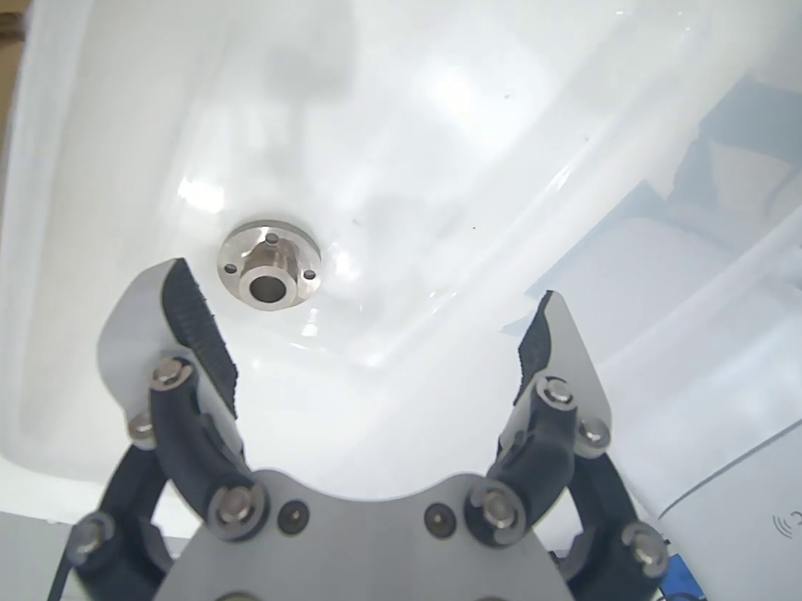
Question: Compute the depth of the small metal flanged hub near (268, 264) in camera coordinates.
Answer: About 0.17 m

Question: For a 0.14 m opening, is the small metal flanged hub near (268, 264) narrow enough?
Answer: Yes

